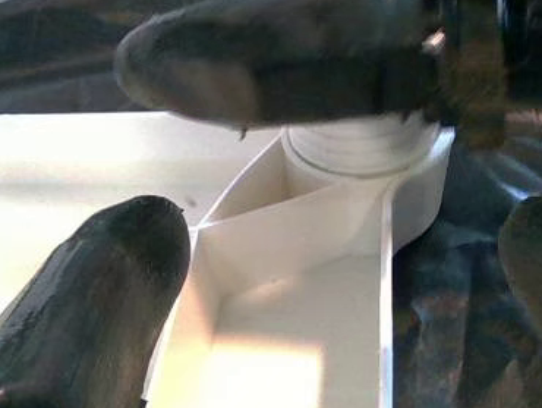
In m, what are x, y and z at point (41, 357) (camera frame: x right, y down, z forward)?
(-0.024, 0.016, 0.065)

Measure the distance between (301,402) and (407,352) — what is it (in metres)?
0.035

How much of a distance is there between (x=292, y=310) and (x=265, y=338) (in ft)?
0.039

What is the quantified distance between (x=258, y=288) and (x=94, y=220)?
0.109 meters

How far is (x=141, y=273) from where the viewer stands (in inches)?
3.37

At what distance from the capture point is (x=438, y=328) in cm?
18.1

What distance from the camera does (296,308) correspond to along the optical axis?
18.9cm

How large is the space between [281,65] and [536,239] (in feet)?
0.187

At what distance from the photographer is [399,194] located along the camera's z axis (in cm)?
18.7

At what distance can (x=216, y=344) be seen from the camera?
0.608 feet

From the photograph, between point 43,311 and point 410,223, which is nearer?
point 43,311

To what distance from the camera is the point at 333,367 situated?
172mm

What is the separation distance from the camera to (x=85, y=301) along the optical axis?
0.072 m

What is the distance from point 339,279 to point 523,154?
0.091m

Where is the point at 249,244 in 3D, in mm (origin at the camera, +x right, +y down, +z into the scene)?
(-7, 12, 189)

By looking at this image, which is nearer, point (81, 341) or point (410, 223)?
point (81, 341)

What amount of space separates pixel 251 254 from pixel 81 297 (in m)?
0.120

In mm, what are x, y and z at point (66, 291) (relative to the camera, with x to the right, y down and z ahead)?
(-24, 10, 73)

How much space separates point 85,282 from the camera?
0.244ft

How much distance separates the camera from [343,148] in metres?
0.182
